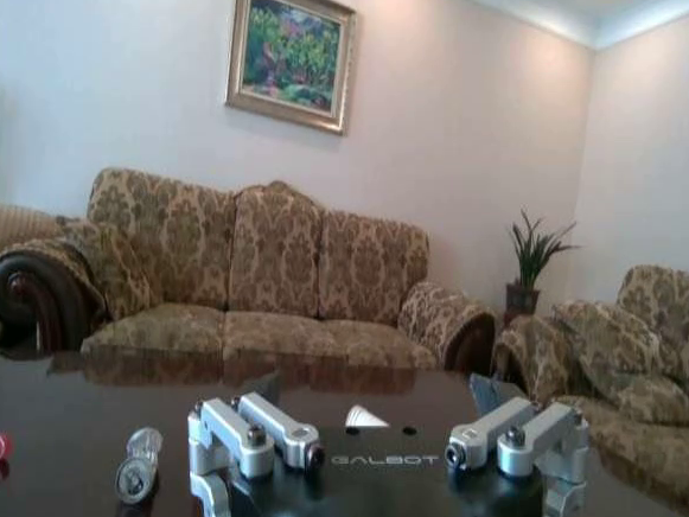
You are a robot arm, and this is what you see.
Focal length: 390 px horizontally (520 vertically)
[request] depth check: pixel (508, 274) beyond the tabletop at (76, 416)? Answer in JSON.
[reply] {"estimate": true}
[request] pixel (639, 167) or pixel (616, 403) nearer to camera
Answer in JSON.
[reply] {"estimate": "pixel (616, 403)"}
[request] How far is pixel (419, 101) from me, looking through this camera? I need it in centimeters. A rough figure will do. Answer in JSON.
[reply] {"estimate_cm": 291}
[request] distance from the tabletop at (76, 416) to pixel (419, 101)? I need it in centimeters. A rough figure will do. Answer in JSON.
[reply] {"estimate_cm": 262}
